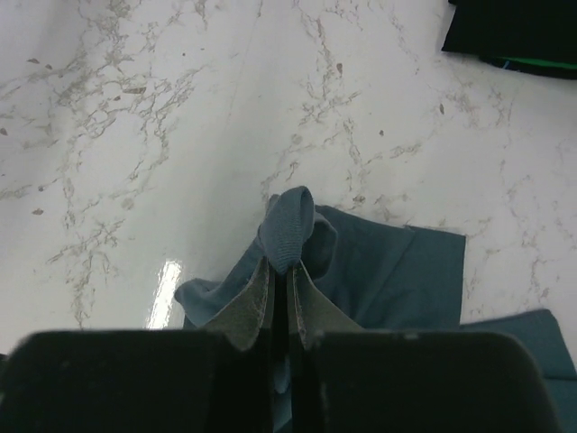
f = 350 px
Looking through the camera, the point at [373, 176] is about 15.2 inches away.
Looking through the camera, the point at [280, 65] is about 16.3 inches away.
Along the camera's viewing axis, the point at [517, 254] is 14.6 inches out.
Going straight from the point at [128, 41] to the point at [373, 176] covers 13.0 inches.
